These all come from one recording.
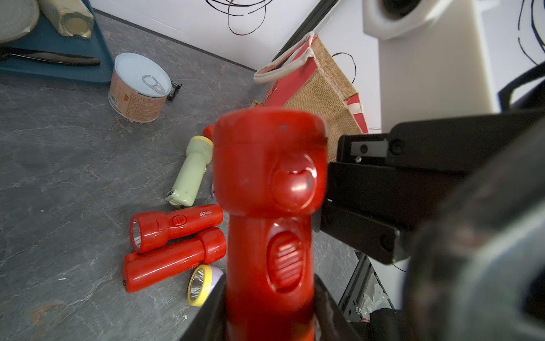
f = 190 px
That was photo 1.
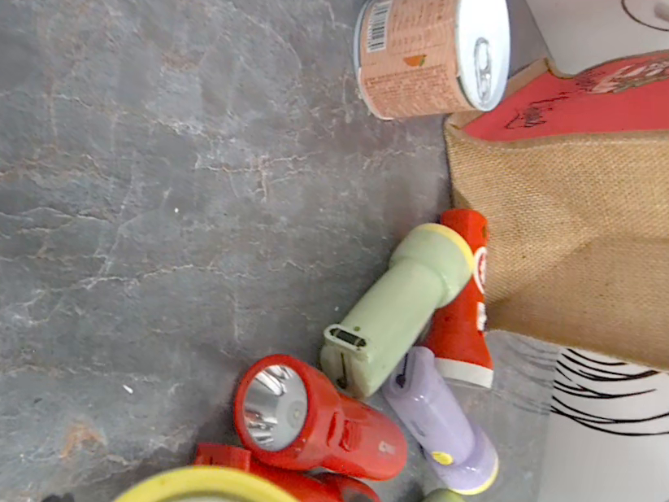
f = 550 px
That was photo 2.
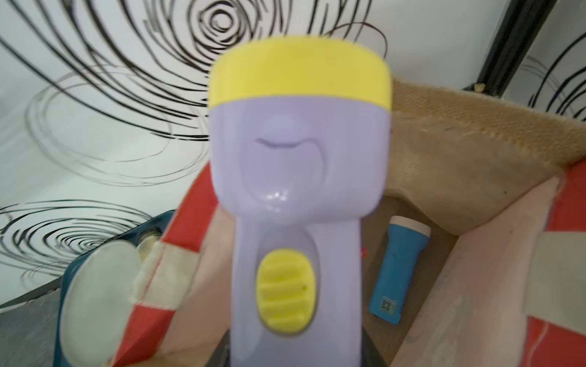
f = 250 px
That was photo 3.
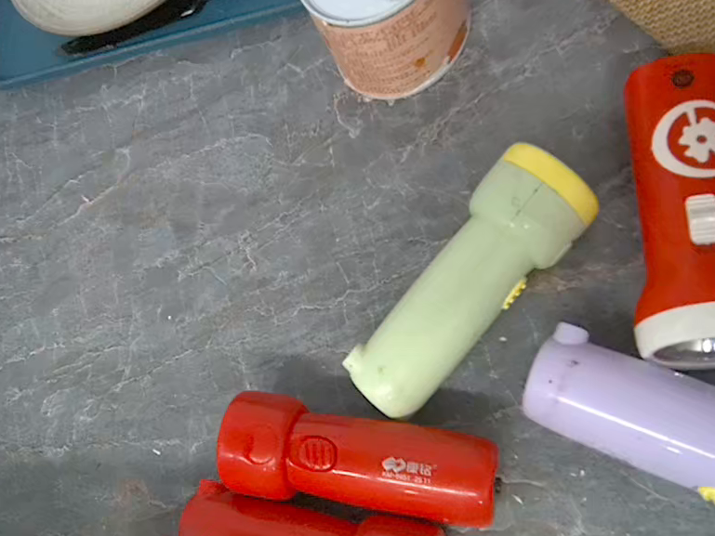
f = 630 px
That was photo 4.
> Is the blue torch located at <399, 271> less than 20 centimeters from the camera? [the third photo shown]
No.
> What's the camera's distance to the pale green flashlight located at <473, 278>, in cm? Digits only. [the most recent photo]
26.9
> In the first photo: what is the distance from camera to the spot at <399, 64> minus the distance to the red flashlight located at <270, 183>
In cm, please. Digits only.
3.9
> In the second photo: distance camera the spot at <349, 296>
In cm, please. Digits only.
34.6
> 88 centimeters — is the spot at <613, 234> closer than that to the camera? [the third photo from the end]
Yes.
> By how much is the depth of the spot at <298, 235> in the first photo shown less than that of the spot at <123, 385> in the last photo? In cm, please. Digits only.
28.3
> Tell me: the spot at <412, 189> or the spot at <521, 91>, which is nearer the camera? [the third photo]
spot at <412, 189>
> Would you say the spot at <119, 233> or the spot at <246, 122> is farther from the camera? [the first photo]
spot at <119, 233>
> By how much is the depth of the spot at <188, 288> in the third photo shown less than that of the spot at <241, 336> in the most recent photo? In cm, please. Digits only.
15.7
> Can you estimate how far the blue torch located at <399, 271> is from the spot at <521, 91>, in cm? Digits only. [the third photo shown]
30.2
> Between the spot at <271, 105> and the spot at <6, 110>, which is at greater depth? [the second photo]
spot at <271, 105>
